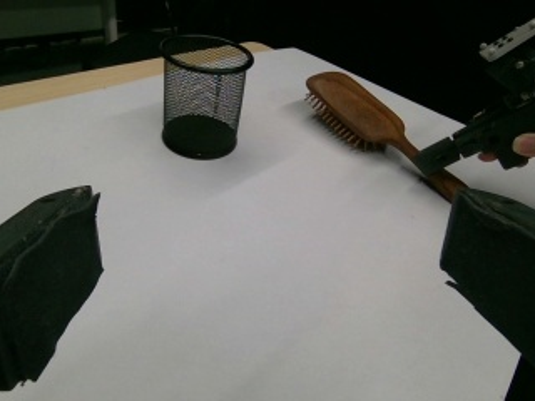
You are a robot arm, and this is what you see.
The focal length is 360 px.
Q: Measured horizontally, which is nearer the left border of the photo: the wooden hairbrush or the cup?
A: the cup
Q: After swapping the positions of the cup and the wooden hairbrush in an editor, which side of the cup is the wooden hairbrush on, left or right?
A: left
